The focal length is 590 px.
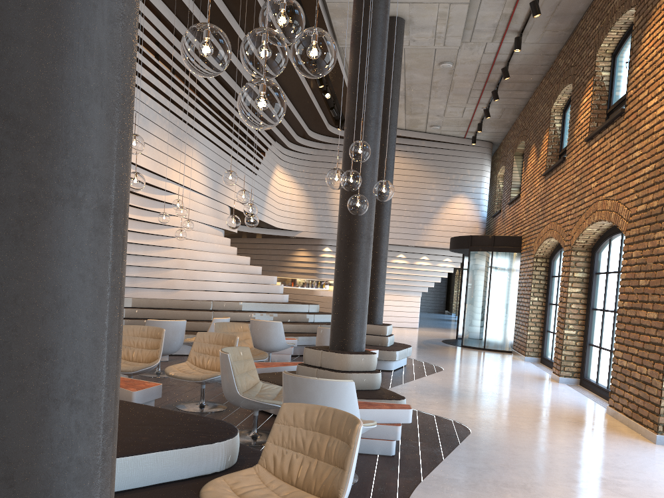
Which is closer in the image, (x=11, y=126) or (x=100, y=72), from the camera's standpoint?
(x=11, y=126)

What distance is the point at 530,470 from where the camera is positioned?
4560 mm

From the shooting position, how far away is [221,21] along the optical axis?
33.5 feet

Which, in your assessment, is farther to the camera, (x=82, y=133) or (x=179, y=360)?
(x=179, y=360)

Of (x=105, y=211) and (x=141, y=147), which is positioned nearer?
(x=105, y=211)

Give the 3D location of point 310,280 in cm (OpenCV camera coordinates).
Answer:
(-73, 107, 1958)

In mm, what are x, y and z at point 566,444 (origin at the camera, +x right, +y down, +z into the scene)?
(2255, 1871, 5476)

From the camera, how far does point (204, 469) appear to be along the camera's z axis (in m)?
2.85

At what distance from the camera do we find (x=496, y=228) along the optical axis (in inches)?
721

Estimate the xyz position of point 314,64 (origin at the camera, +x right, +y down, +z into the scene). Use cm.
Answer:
(-6, -64, 213)

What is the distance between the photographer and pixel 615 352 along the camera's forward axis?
7.12 meters

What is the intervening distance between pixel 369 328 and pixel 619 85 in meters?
5.33

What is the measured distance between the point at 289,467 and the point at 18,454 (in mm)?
2403

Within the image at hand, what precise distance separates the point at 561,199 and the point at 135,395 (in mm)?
8403

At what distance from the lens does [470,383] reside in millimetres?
8749

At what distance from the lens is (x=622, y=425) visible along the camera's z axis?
653cm

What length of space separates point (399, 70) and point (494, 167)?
10.4m

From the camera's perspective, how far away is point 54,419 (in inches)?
26.7

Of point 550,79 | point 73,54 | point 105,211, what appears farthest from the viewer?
point 550,79

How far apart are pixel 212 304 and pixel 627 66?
7.57m

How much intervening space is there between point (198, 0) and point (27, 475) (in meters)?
9.89

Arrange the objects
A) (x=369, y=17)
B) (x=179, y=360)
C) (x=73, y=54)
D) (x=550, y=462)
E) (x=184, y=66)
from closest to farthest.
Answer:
(x=73, y=54) → (x=550, y=462) → (x=369, y=17) → (x=179, y=360) → (x=184, y=66)

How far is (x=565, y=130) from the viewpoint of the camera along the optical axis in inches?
472
